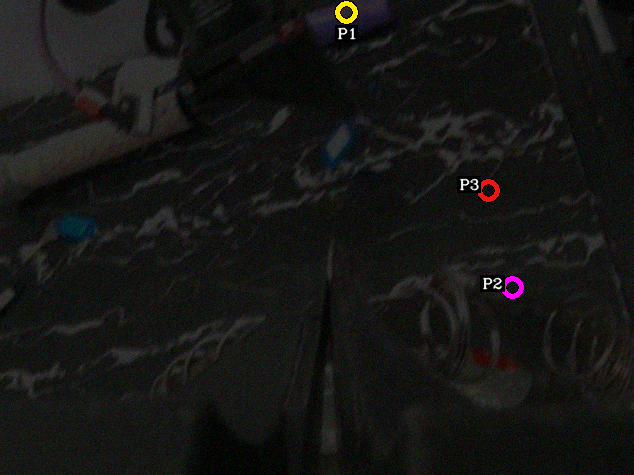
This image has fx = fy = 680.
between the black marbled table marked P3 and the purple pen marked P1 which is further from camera purple pen
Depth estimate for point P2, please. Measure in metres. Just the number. 0.427
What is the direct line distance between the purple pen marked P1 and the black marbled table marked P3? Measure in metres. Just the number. 0.241
